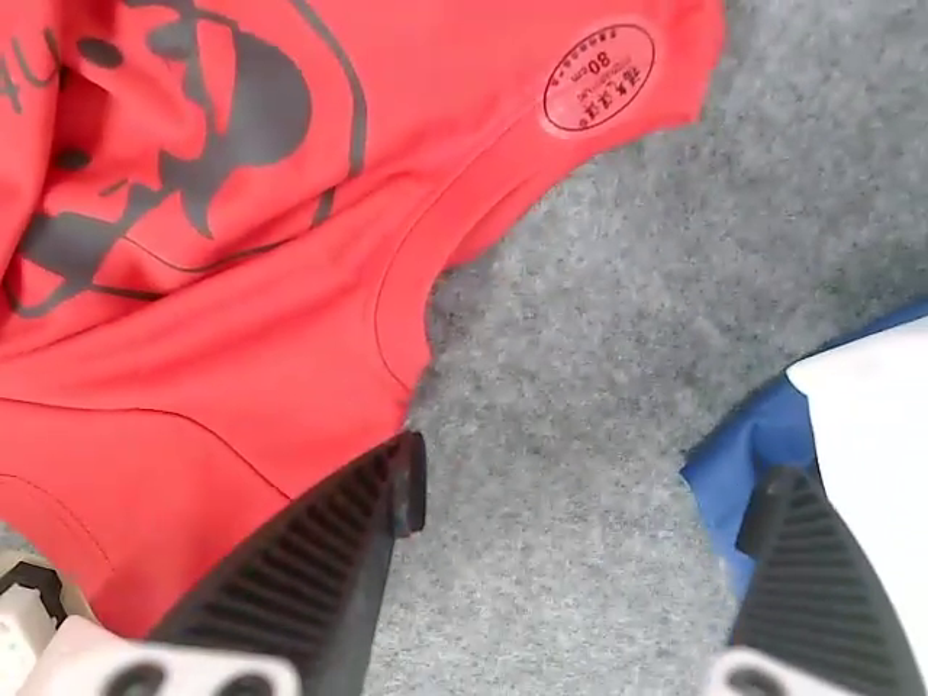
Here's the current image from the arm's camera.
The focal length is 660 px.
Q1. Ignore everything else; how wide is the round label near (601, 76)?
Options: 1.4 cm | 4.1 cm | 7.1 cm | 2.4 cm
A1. 2.4 cm

